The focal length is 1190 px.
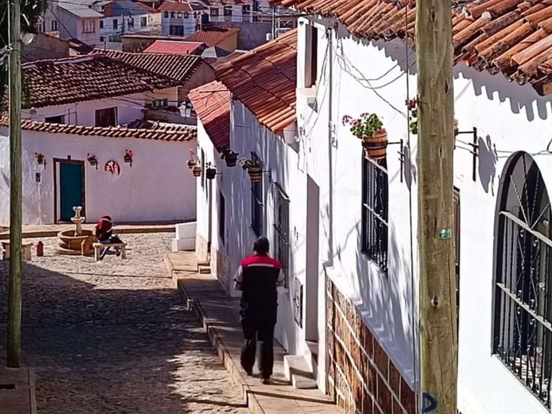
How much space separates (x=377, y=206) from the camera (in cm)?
1004

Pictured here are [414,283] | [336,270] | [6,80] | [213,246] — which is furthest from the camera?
[213,246]

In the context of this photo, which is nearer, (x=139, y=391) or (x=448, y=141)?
(x=448, y=141)

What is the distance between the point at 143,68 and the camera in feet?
118

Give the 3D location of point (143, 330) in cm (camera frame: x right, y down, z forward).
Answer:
(-184, 172, 1656)

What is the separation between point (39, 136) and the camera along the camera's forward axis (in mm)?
29736

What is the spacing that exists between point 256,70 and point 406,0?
890cm

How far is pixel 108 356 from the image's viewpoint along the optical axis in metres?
14.6

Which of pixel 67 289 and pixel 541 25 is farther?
pixel 67 289

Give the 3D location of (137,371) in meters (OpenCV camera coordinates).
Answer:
(-1.58, 1.88, 13.56)

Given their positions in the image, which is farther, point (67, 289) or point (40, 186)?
point (40, 186)

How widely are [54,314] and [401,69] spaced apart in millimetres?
10402

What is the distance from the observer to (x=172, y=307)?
1871cm

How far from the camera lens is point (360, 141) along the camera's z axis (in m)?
10.1

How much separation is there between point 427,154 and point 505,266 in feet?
7.29

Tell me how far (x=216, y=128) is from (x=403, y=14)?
529 inches

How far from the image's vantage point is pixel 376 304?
32.6 ft

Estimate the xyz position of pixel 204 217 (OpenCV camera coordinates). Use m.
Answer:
(-1.44, 0.21, 24.06)

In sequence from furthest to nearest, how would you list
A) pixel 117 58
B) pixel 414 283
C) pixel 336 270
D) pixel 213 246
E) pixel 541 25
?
pixel 117 58 > pixel 213 246 > pixel 336 270 > pixel 414 283 > pixel 541 25

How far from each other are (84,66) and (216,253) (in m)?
13.8

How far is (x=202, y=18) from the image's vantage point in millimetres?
59596

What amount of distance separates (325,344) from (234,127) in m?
7.73

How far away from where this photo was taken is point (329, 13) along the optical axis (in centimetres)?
1027
